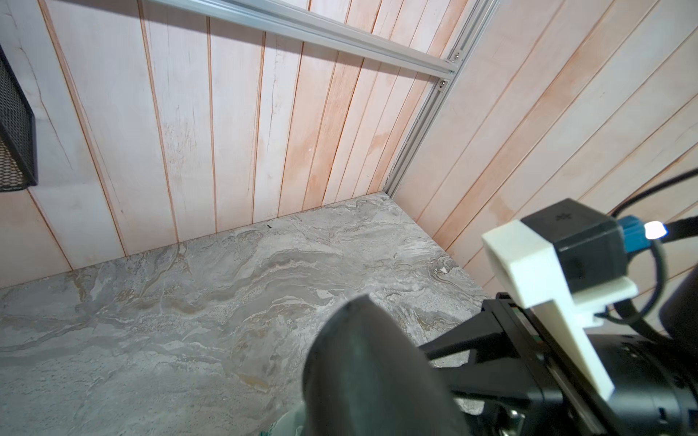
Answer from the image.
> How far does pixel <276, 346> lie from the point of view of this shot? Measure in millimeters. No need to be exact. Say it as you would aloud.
three hundred ninety millimetres
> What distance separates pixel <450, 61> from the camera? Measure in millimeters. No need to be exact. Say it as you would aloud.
five hundred eighty-one millimetres
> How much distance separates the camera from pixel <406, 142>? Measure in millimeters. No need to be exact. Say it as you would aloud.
seven hundred twenty millimetres
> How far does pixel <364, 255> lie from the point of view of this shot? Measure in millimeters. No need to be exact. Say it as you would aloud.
five hundred eighty-eight millimetres
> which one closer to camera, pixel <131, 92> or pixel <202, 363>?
pixel <131, 92>
